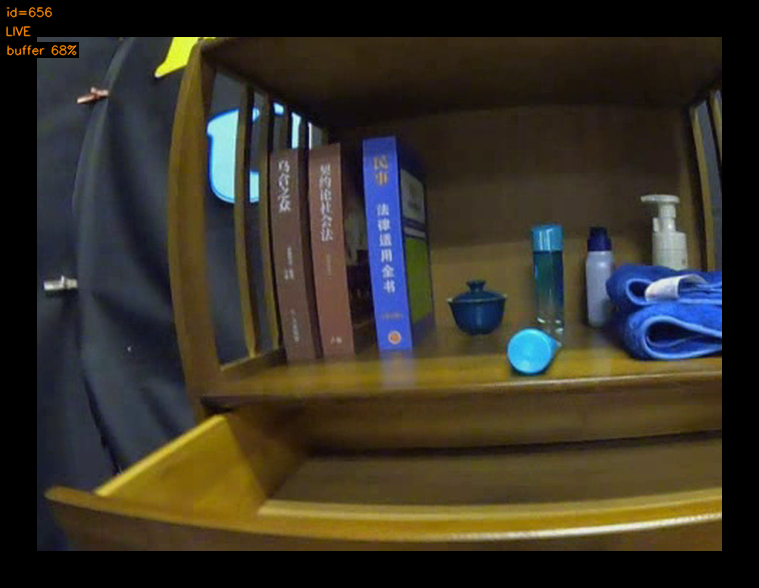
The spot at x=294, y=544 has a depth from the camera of 14.5 centimeters.
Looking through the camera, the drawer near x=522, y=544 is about 12.2 centimeters away.
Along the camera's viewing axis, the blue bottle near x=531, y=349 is 31.1 centimeters out.
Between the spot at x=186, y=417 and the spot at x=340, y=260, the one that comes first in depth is the spot at x=340, y=260.
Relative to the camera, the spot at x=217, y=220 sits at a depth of 107.4 centimeters.
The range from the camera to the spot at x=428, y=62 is 47.6 centimeters.
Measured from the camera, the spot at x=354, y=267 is 52.4 centimeters away.
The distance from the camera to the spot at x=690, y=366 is 26.8 centimeters.
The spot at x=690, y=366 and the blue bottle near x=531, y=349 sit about 11.4 centimeters from each other.
